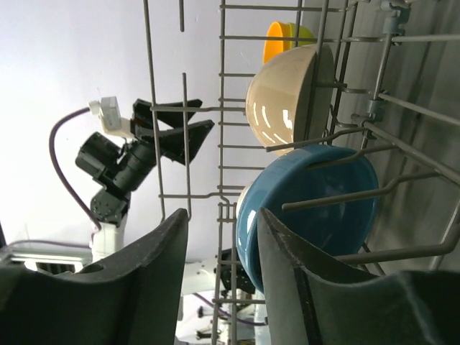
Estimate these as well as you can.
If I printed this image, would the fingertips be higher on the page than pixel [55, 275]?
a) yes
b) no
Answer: a
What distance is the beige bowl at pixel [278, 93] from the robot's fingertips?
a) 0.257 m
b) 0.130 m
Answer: b
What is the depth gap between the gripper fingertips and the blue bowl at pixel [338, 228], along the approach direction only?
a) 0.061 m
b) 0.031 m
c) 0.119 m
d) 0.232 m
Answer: b
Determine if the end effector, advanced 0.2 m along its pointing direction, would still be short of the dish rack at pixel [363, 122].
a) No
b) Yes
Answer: a
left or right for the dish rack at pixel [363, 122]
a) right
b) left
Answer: a
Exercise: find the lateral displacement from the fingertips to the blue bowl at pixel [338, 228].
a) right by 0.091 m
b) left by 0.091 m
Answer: a
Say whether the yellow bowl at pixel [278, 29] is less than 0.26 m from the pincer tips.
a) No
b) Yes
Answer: a
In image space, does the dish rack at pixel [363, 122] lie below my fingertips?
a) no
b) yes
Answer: a
